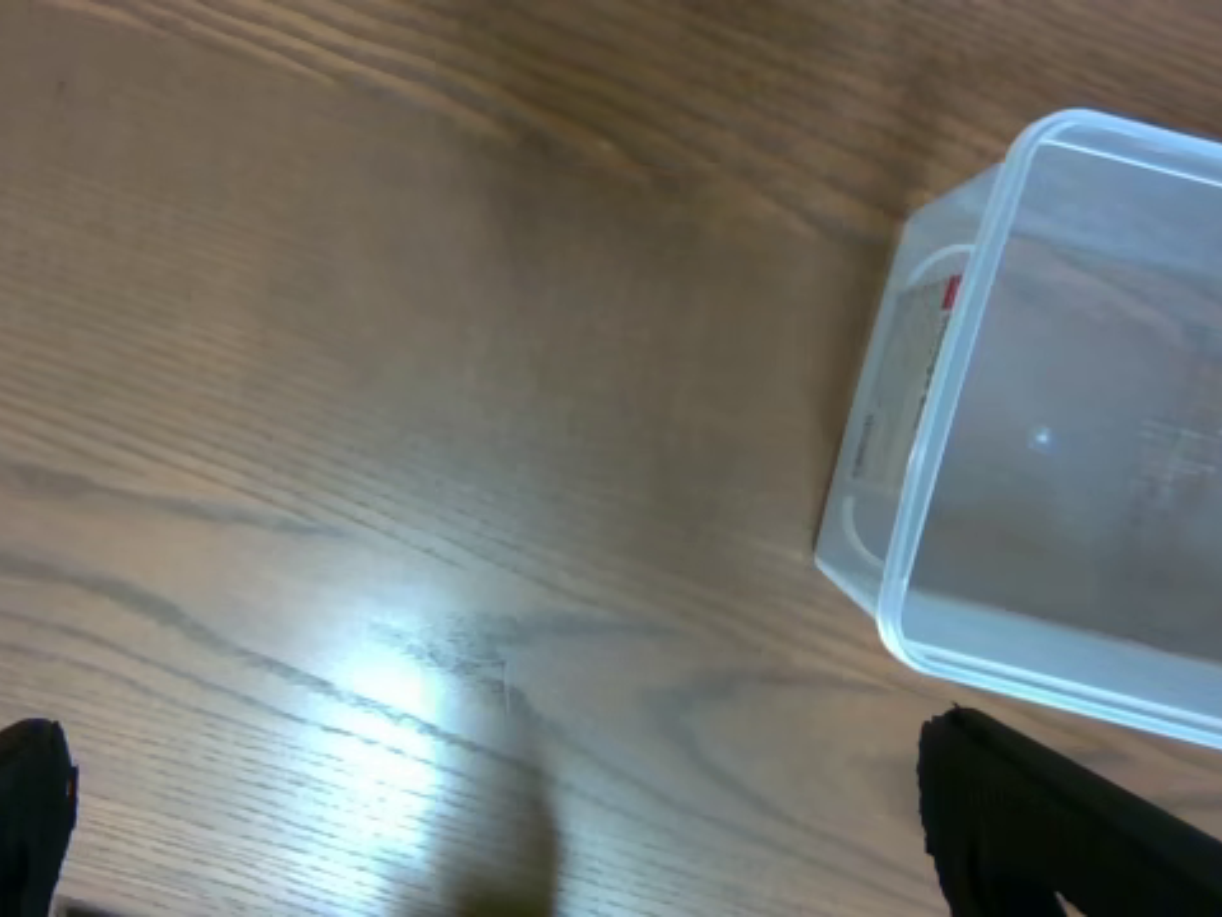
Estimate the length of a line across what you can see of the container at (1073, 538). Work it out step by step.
Physical span ≈ 18.5 cm
Edges: (1061, 705), (1202, 142)
Apparent span = sqrt((1202 - 1061)^2 + (705 - 142)^2) = 580 px
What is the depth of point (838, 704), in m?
0.370
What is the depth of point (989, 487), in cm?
36.2
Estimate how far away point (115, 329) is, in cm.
35.0
